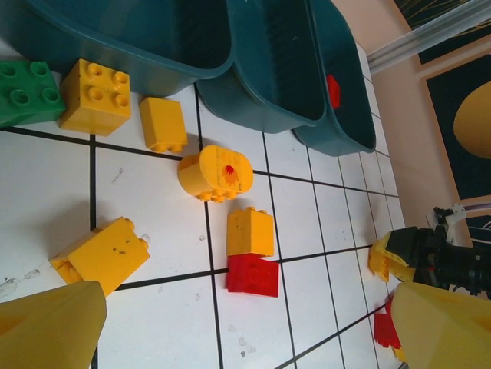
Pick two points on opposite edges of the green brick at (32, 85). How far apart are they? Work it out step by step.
Actual size ≈ 3.5 cm
Endpoints: (32, 61), (32, 123)
Size in pixels = 123 − 61 = 62 px
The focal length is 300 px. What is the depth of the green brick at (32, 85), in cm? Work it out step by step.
Distance = focal length × actual size / size in pixels = 300 × 3.5 / 62 = 16.9 cm
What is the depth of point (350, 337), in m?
0.41
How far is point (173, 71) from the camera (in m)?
0.20
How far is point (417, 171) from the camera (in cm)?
74.5
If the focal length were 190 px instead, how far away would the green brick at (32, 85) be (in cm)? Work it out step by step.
Distance = focal length × actual size / size in pixels = 190 × 3.5 / 62 = 10.7 cm
